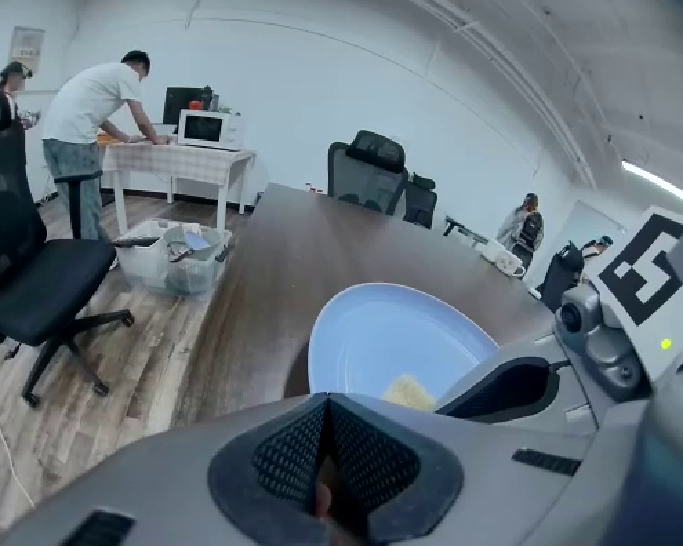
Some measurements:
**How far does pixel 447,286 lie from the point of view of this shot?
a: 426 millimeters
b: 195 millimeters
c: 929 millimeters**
a

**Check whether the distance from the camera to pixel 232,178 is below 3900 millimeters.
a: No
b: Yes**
b

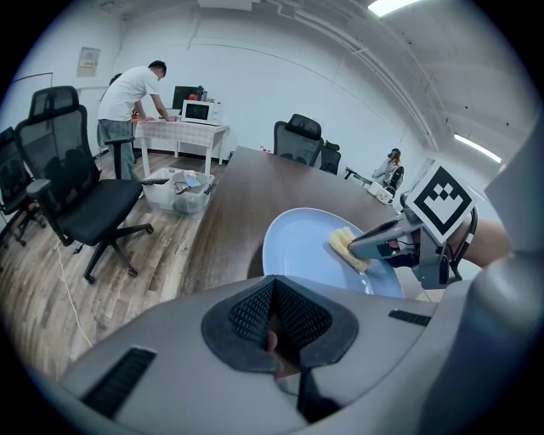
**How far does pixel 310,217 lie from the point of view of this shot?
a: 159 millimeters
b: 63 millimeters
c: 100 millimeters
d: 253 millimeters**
d

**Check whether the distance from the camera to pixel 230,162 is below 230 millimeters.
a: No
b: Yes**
a

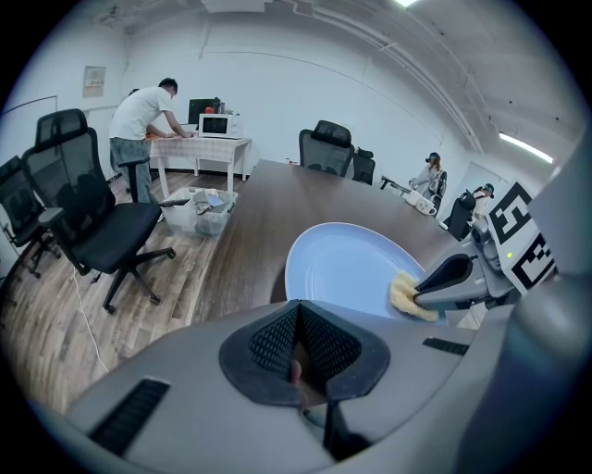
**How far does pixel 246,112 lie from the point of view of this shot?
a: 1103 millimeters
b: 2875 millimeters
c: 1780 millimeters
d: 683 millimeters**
c

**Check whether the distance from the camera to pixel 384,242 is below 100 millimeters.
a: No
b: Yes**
a

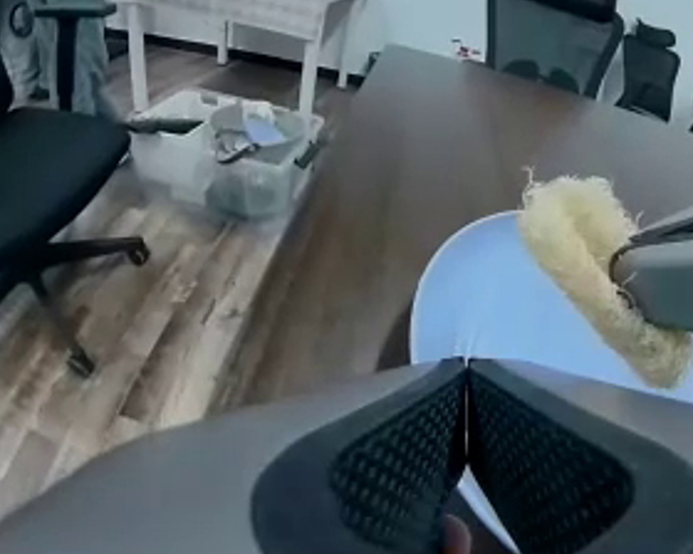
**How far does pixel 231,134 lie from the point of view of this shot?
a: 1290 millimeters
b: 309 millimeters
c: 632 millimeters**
a

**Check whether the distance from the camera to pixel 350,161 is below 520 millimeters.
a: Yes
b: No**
a

